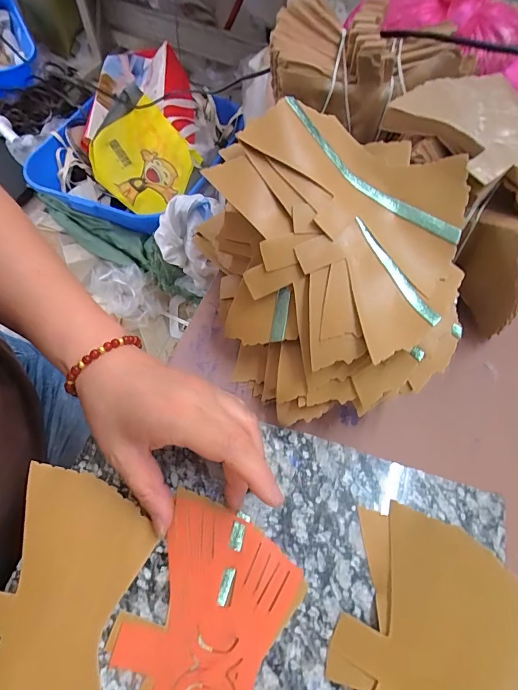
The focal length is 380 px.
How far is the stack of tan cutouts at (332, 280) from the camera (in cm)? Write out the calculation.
Endpoints: (292, 98), (292, 425)
Actual span ≈ 24.7 cm
Span in pixels = 425 - 98 = 327 px
Distance from the camera = focal length · actual span / span in pixels = 380 · 24.7 / 327 = 28.7 cm
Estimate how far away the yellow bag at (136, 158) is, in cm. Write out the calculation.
Endpoints: (104, 122), (184, 193)
Actual span ≈ 31.2 cm
Span in pixels = √((184 - 104)² + (193 - 122)²) = 107 px
Distance from the camera = focal length · actual span / span in pixels = 380 · 31.2 / 107 = 110.8 cm
